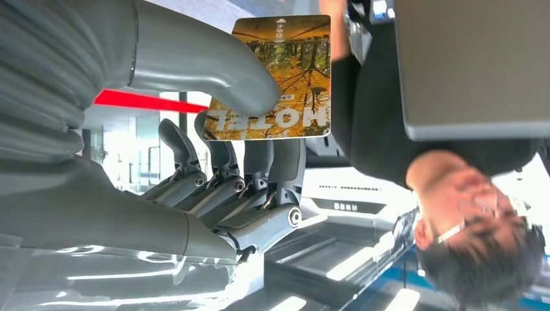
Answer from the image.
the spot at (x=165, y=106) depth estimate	794 mm
